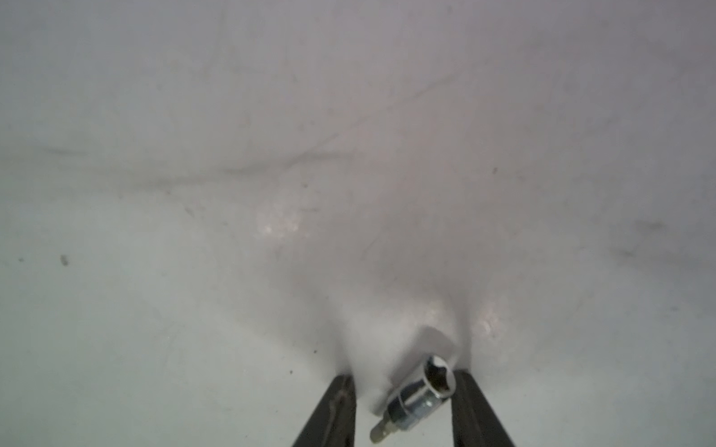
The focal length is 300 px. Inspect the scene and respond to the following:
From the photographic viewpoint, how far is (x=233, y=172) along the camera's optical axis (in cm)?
6.9

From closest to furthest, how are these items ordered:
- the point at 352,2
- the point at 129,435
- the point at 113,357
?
1. the point at 352,2
2. the point at 113,357
3. the point at 129,435

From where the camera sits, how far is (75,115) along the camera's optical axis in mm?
67

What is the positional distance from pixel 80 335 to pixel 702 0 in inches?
6.50

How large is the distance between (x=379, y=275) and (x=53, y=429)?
14.3 centimetres

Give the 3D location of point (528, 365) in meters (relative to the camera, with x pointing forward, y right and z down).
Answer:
(0.087, 0.051, 0.040)

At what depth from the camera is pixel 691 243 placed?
0.063 metres

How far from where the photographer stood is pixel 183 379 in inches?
4.17

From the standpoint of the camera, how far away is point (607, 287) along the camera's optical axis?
0.234 feet

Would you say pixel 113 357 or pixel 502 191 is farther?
pixel 113 357

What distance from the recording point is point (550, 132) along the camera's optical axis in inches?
2.23

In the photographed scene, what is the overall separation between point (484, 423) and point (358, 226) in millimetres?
52

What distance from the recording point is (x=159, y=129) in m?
0.067

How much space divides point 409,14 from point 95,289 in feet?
0.338

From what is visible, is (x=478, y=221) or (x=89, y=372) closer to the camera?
(x=478, y=221)

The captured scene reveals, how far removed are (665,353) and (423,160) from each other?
0.088 m

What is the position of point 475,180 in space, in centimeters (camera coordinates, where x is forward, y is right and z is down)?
(6.3, 2.6, -0.9)

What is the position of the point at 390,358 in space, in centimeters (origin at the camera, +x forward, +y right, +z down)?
(9.2, 1.0, 3.8)

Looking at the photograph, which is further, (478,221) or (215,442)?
(215,442)

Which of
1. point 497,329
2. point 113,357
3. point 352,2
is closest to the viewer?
point 352,2

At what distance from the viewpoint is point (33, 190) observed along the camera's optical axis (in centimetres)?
7.7

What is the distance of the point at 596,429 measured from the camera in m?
0.096

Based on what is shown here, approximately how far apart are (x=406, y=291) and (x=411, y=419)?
0.134ft
